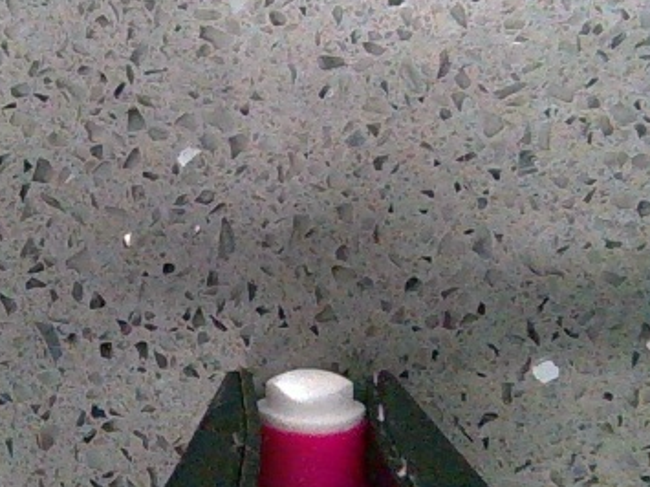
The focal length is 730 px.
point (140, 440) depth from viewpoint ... 10 centimeters
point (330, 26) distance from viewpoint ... 10 centimeters
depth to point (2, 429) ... 10 centimeters
